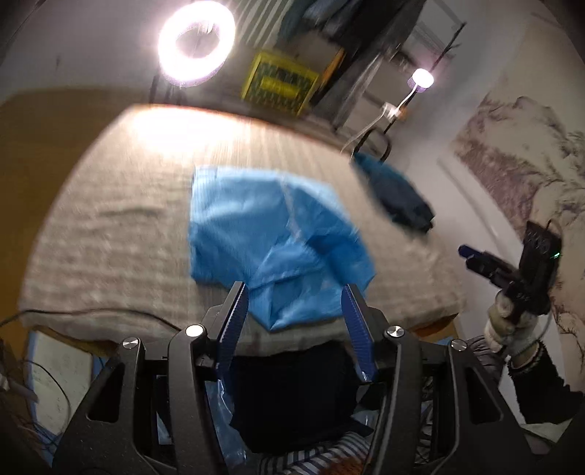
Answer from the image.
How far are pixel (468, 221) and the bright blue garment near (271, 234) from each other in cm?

approx. 135.3 centimetres

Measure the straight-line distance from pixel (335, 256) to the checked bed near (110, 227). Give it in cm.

approx. 41.1 centimetres

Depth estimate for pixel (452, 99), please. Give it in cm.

approx. 120.2 centimetres

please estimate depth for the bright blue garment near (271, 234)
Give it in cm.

approx. 37.7 centimetres

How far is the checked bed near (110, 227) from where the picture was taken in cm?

approx. 29.3 centimetres

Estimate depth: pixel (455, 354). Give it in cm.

approx. 5.9 centimetres

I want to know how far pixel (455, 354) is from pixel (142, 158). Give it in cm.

approx. 58.4 centimetres

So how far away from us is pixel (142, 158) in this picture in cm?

approx. 41.4 centimetres

